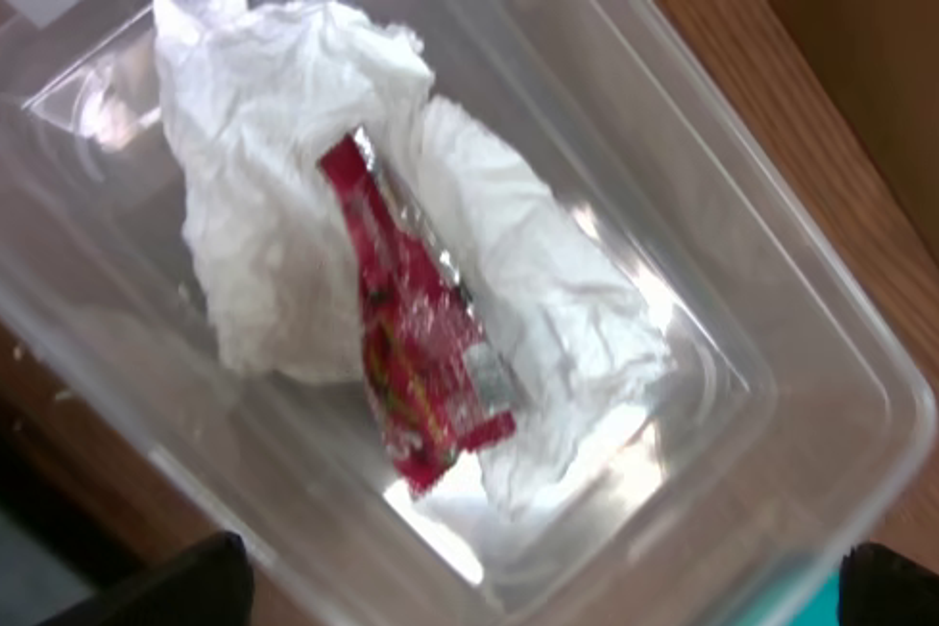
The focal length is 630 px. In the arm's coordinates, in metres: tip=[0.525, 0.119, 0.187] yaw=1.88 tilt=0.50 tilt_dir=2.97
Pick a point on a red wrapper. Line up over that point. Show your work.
Red wrapper: pixel (434, 365)
Where the gripper would land: (447, 423)
Error right in the picture: about -0.005 m
Error up in the picture: about 0.023 m
Picture right, in the arm's axes = (cos(yaw), sin(yaw)) = (cos(1.88), sin(1.88)) = (-0.304, 0.953)
Picture up, in the arm's axes = (-sin(yaw), cos(yaw)) = (-0.953, -0.304)
Move = error right * picture right + error up * picture up = -0.005 * (-0.304, 0.953) + 0.023 * (-0.953, -0.304) = (-0.020, -0.012) m
Goal = tip + move = (0.525, 0.119) + (-0.020, -0.012) = (0.505, 0.107) m
Length of the move = sqrt((-0.020)^2 + (-0.012)^2) = 0.023 m
Lined up already (within 0.02 m)? 0.023 >= 0.02, so no
